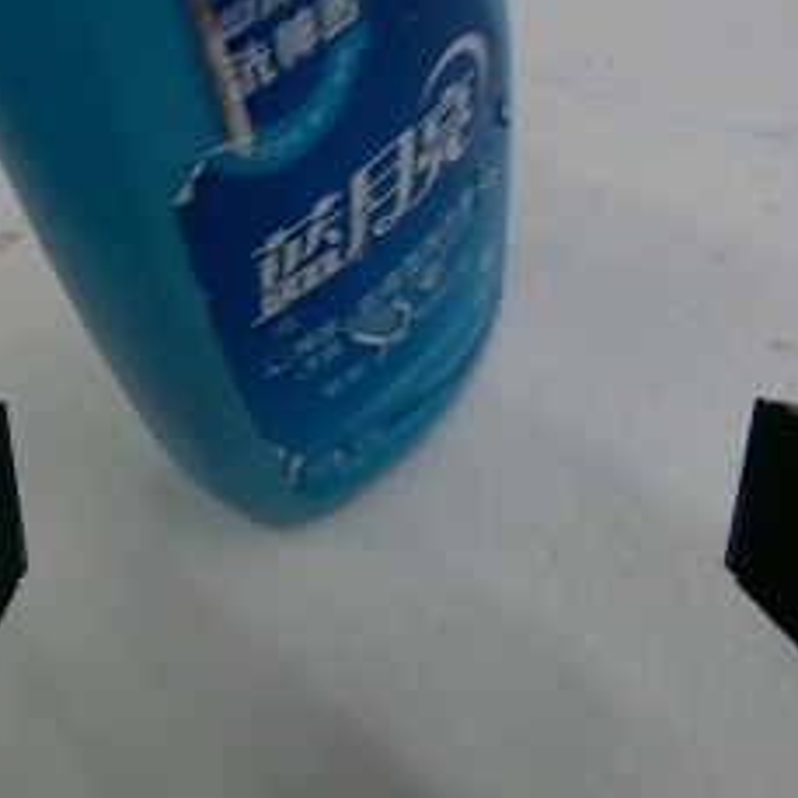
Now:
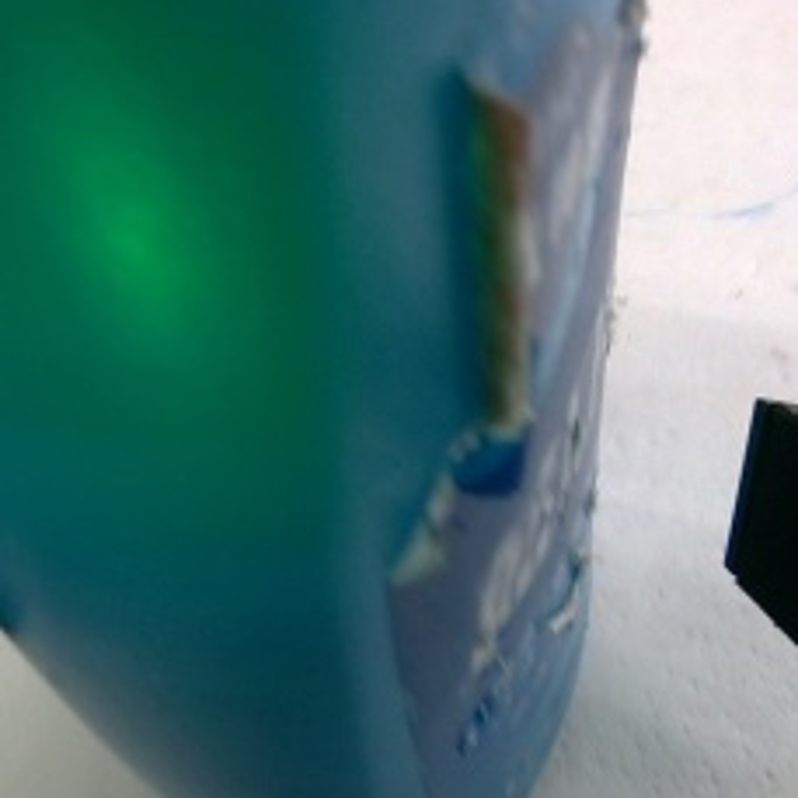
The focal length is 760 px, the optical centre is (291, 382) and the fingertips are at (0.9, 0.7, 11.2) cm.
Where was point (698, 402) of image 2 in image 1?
[630, 278]
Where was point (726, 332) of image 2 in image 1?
[687, 230]
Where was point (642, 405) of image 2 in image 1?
[586, 271]
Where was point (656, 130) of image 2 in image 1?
[735, 40]
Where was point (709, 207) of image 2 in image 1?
[738, 122]
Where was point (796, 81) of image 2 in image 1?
out of view
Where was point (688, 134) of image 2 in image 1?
[763, 50]
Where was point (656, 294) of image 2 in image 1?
[650, 186]
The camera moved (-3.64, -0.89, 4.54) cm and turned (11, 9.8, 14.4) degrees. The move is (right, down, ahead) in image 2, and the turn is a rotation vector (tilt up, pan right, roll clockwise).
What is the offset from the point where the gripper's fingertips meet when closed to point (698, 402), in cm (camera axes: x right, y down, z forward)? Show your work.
Same point in image 1: (630, 278)
Lens distortion: small
With the camera's turn undone = (630, 278) rotated by (-11, -9.8, -14.4) degrees = (465, 365)
Shift in x = 465 − 698 = -233 px
Pixels from centre = 465 − 291 = 174 px
Depth = (focal length × move right − pixels from centre × move ahead) / shift = (760 × (-3.64) − 174 × 4.54) / (-233) = (-2766.4 − 789.96) / (-233) = -3556.36 / (-233) = 15.3 cm
Right of the camera = (x − centre x) × depth / focal length = (698 − 291) × 15.3 / 760 = 8.2 cm
Down from the camera = (y − centre y) × depth / focal length = (402 − 382) × 15.3 / 760 = 0.4 cm
Offset = (right, down, depth) − fingertips = (8.2, 0.4, 15.3) − (0.9, 0.7, 11.2) = (7.3, -0.3, 4.1) cm
Would closing now pinch that exact spot? no
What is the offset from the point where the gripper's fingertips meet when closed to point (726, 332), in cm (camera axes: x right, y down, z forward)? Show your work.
Same point in image 1: (687, 230)
Lens distortion: small
With the camera's turn undone = (687, 230) rotated by (-11, -9.8, -14.4) degrees = (499, 312)
Shift in x = 499 − 726 = -227 px
Pixels from centre = 499 − 291 = 208 px
Depth = (focal length × move right − pixels from centre × move ahead) / shift = (760 × (-3.64) − 208 × 4.54) / (-227) = (-2766.4 − 944.32) / (-227) = -3710.72 / (-227) = 16.3 cm
Right of the camera = (x − centre x) × depth / focal length = (726 − 291) × 16.3 / 760 = 9.3 cm
Down from the camera = (y − centre y) × depth / focal length = (332 − 382) × 16.3 / 760 = -1.1 cm
Offset = (right, down, depth) − fingertips = (9.3, -1.1, 16.3) − (0.9, 0.7, 11.2) = (8.4, -1.8, 5.1) cm
Would closing now pinch that exact spot? no
